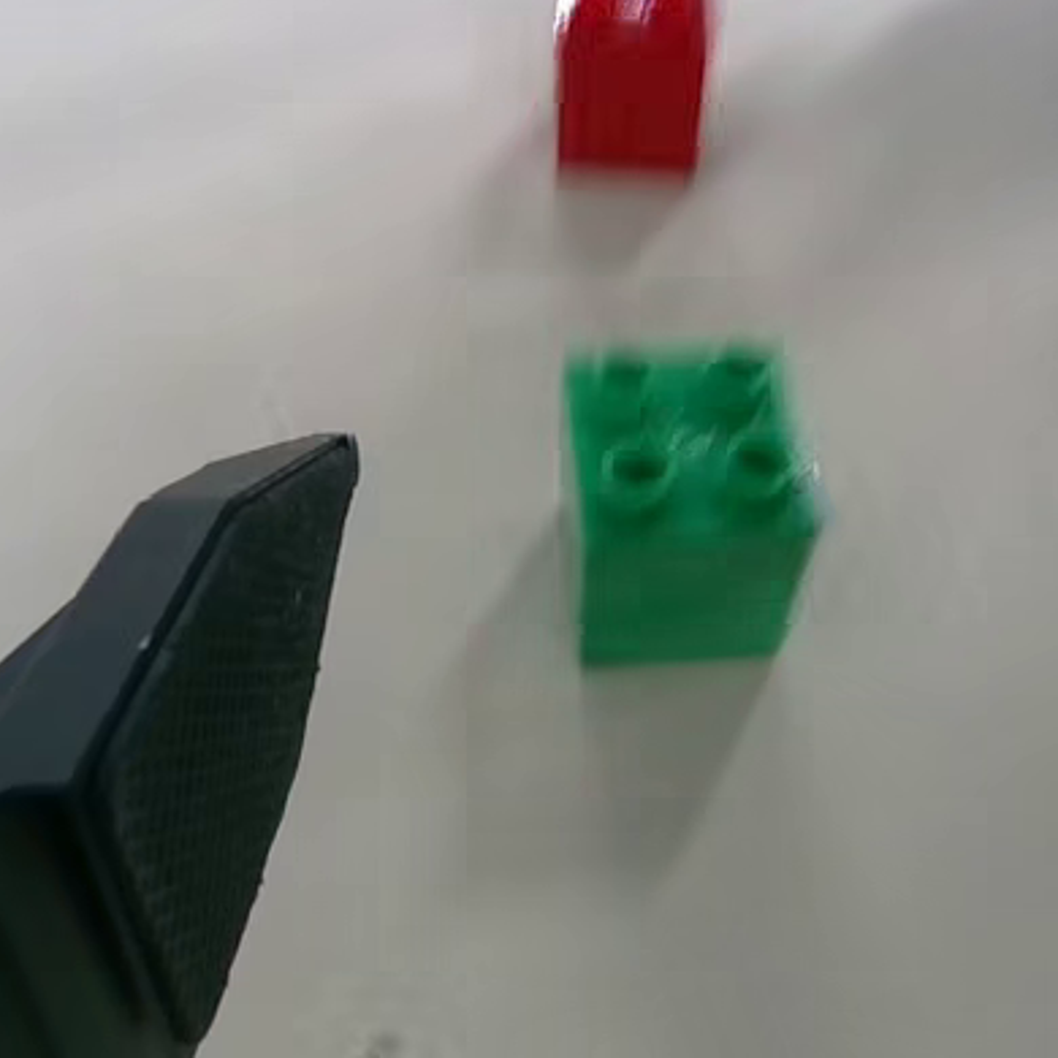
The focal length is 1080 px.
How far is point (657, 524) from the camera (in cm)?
15.5
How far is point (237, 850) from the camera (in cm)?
7.3
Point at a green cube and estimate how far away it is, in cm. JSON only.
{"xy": [690, 476], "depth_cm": 16.0}
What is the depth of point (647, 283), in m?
0.243
